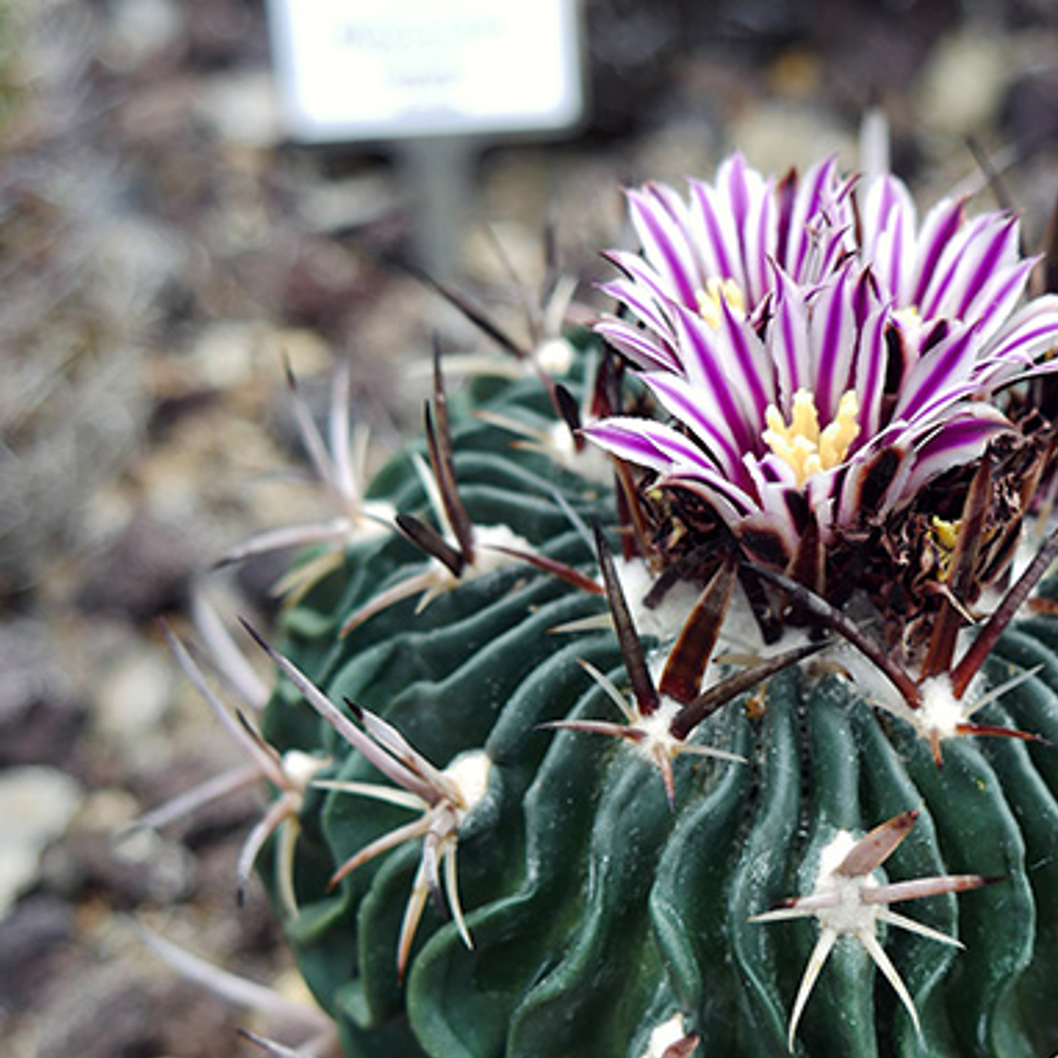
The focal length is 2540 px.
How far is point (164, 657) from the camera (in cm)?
45.0
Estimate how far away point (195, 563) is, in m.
0.449
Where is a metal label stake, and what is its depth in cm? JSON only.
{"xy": [430, 62], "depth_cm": 45.8}
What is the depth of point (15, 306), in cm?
43.8
